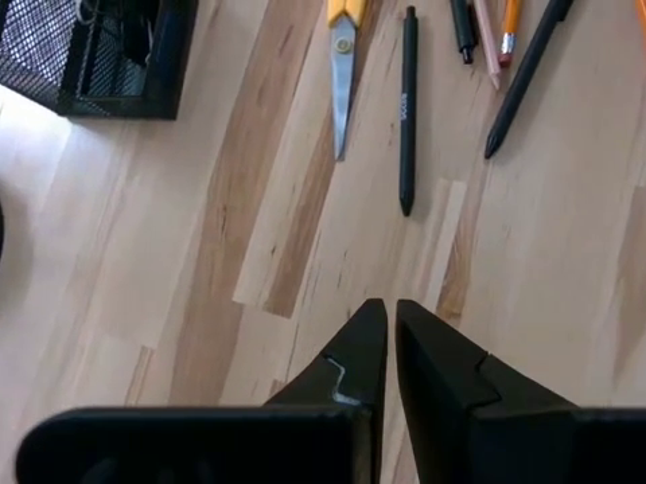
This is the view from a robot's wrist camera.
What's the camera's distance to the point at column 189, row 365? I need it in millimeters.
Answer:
roughly 304 millimeters
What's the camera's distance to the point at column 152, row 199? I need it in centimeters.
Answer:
roughly 33.5 centimeters
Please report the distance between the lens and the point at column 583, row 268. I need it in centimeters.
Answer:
roughly 24.6 centimeters
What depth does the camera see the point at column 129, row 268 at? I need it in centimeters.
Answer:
roughly 33.0 centimeters
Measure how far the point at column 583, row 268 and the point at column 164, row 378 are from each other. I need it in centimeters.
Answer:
roughly 28.1 centimeters
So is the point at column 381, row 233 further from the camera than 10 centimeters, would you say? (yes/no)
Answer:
yes
